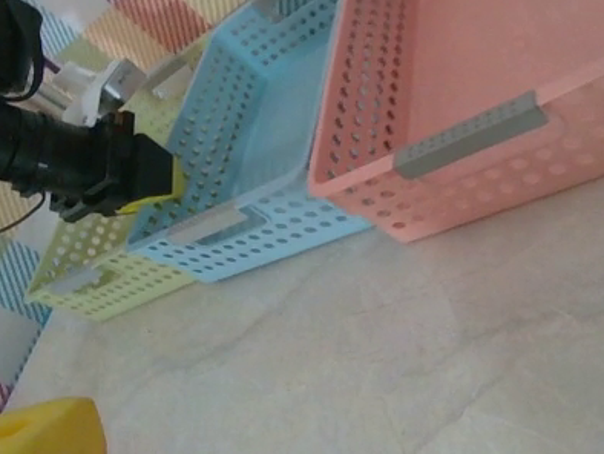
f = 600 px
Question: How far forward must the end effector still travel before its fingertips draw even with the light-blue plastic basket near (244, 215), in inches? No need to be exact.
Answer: 12

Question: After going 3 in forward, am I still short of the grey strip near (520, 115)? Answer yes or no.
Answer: yes

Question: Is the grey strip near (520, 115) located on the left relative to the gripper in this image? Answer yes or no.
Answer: no

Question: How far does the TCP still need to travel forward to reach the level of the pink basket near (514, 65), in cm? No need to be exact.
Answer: 35

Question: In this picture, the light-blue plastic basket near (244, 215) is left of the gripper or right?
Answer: left

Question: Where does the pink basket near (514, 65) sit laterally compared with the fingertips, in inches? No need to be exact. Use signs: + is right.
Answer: 4

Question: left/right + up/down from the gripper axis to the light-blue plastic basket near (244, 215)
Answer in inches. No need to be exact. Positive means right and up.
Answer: -3, -5

